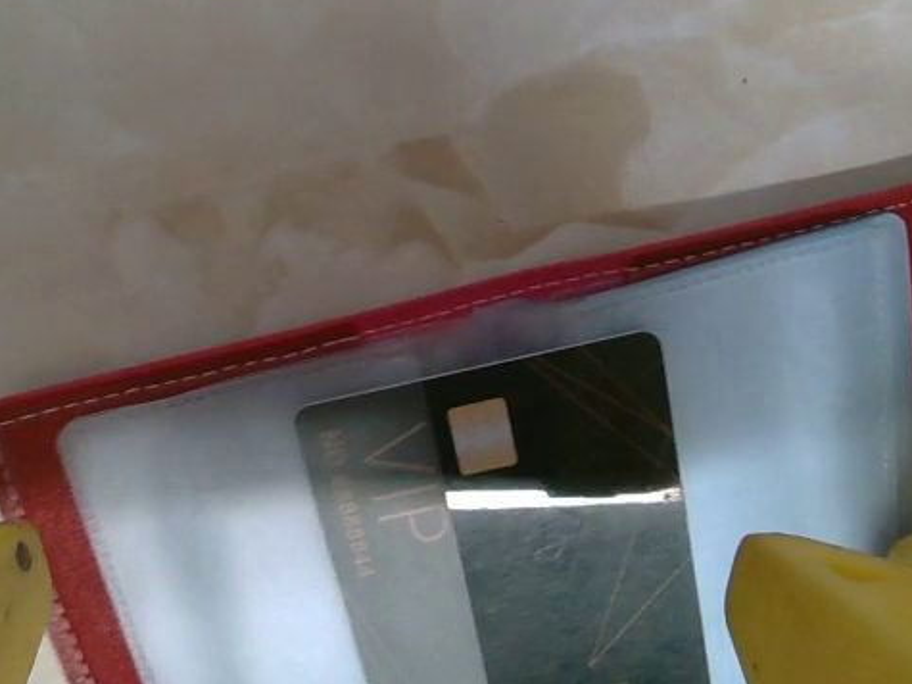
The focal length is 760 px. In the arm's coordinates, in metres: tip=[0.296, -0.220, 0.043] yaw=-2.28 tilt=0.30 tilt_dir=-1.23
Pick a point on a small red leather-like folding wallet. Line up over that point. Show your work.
Small red leather-like folding wallet: at (166, 385)
Spot straight below the gripper: (369, 494)
Offset right in the picture: about -0.030 m
Offset up in the picture: about 0.015 m
Picture right, in the arm's axes = (cos(yaw), sin(yaw)) = (cos(-2.28), sin(-2.28)) = (-0.651, -0.759)
Picture up, in the arm's axes = (-sin(yaw), cos(yaw)) = (0.759, -0.651)
Move = offset right * picture right + offset up * picture up = -0.030 * (-0.651, -0.759) + 0.015 * (0.759, -0.651) = (0.031, 0.013) m
Target = tip + move = (0.296, -0.220) + (0.031, 0.013) = (0.327, -0.207) m
Length of the move = sqrt(0.031^2 + 0.013^2) = 0.034 m
Already lined up (within 0.02 m)? 0.034 >= 0.02, so no
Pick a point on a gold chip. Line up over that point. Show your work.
Gold chip: at (482, 437)
Spot straight below the gripper: (369, 494)
Offset right in the picture: about 0.016 m
Offset up in the picture: about 0.009 m
Picture right, in the arm's axes = (cos(yaw), sin(yaw)) = (cos(-2.28), sin(-2.28)) = (-0.651, -0.759)
Picture up, in the arm's axes = (-sin(yaw), cos(yaw)) = (0.759, -0.651)
Move = offset right * picture right + offset up * picture up = 0.016 * (-0.651, -0.759) + 0.009 * (0.759, -0.651) = (-0.004, -0.018) m
Target = tip + move = (0.296, -0.220) + (-0.004, -0.018) = (0.292, -0.238) m
Length of the move = sqrt((-0.004)^2 + (-0.018)^2) = 0.018 m
Already lined up (within 0.02 m)? 0.018 < 0.02, so yes
